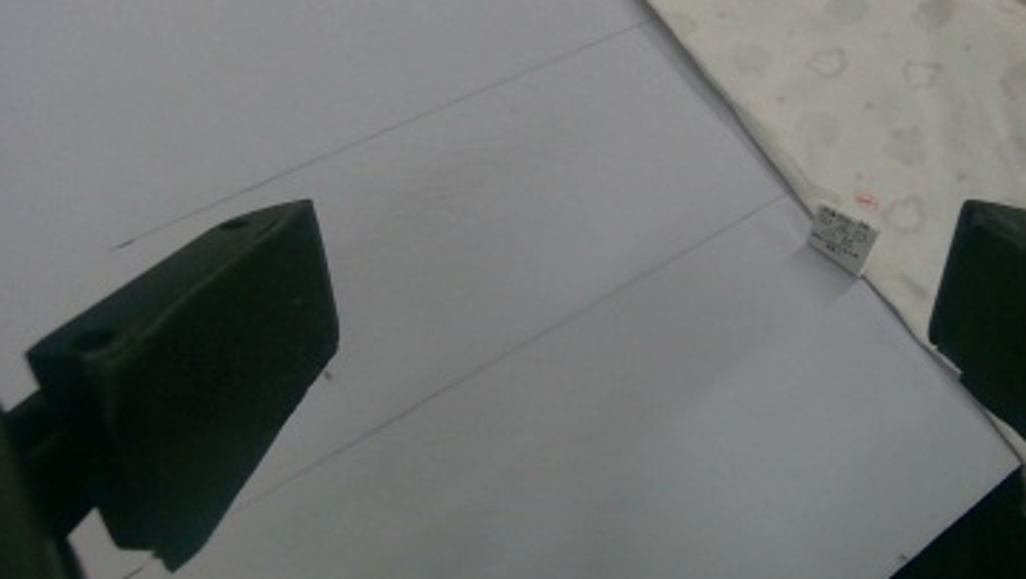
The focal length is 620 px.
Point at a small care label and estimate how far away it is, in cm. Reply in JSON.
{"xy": [845, 235], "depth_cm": 19.2}
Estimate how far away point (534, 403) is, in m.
0.176
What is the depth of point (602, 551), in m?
0.160
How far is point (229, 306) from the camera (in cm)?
6.7
